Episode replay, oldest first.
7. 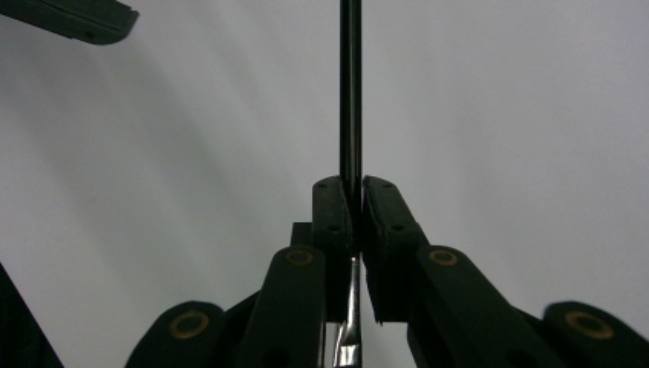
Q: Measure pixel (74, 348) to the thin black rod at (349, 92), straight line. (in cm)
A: The direct distance between pixel (74, 348) and the thin black rod at (349, 92) works out to 26.1 centimeters.
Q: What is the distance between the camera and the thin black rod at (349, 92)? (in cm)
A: Seen from the camera, the thin black rod at (349, 92) lies at a depth of 9.0 centimeters.
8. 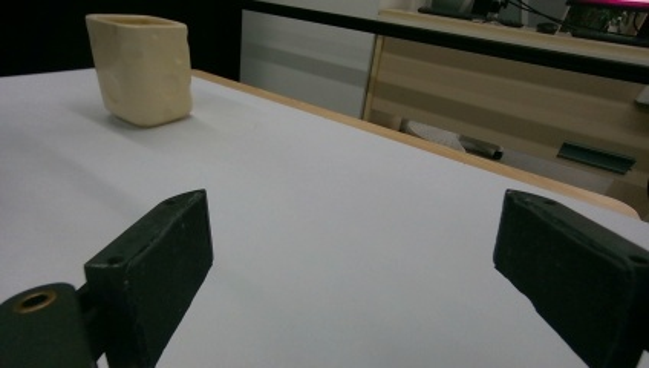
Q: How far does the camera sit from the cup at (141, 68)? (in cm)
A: The cup at (141, 68) appears at a camera distance of 34.9 centimeters.
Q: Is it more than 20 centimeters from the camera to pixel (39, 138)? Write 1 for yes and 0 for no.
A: 1
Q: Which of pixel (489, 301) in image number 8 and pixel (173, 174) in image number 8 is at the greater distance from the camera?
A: Between pixel (489, 301) in image number 8 and pixel (173, 174) in image number 8, the one lying at greater depth is pixel (173, 174) in image number 8.
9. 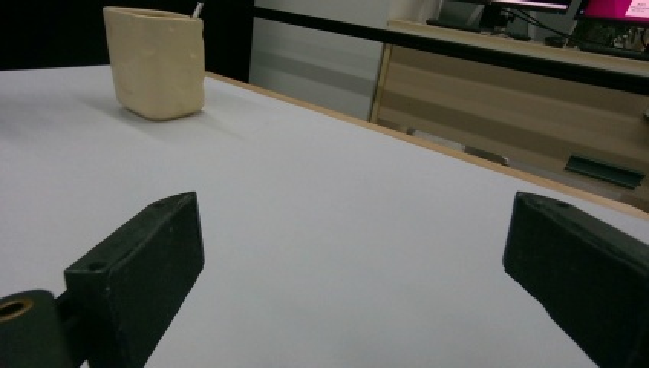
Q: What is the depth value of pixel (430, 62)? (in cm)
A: The camera is separated from pixel (430, 62) by 137.1 centimeters.
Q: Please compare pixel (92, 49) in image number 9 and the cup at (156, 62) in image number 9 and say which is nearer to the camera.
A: Of pixel (92, 49) in image number 9 and the cup at (156, 62) in image number 9, nearest the camera position is the cup at (156, 62) in image number 9.
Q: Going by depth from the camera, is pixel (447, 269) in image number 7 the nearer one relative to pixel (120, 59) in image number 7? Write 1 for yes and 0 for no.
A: 1
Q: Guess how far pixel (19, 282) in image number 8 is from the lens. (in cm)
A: Pixel (19, 282) in image number 8 lies at roughly 18.7 centimeters from the camera.
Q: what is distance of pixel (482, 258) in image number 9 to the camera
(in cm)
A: Pixel (482, 258) in image number 9 appears at a camera distance of 24.2 centimeters.
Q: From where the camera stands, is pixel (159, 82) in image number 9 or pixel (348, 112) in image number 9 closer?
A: In the depth comparison of pixel (159, 82) in image number 9 and pixel (348, 112) in image number 9, the closer one is pixel (159, 82) in image number 9.
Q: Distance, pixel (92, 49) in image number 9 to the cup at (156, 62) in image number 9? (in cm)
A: Measured point to point, pixel (92, 49) in image number 9 and the cup at (156, 62) in image number 9 are 87.4 centimeters apart.
